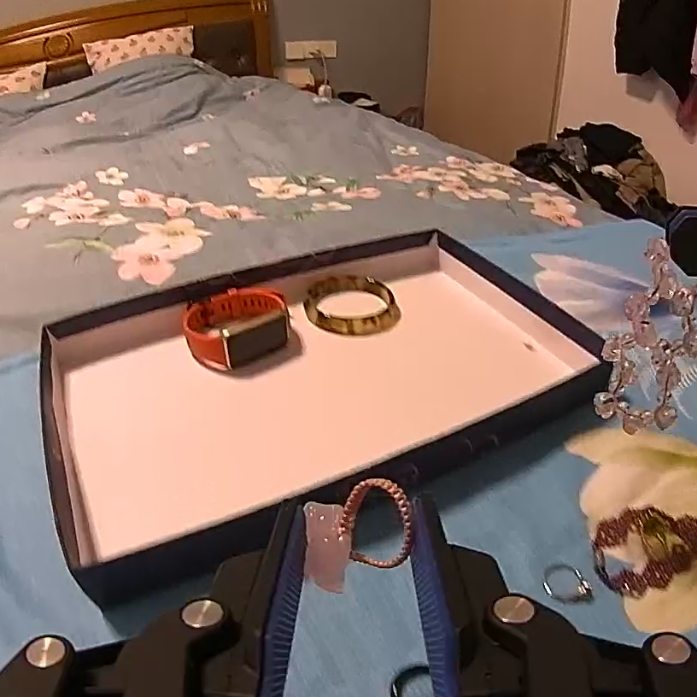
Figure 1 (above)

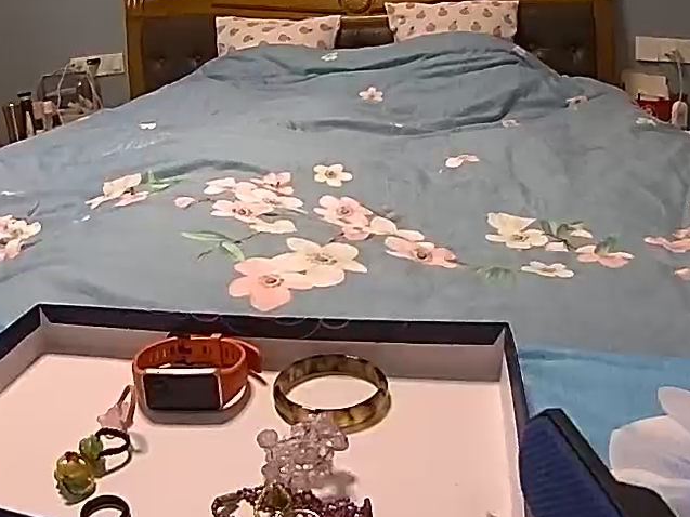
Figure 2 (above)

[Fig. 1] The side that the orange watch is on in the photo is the left.
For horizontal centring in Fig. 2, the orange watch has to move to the right.
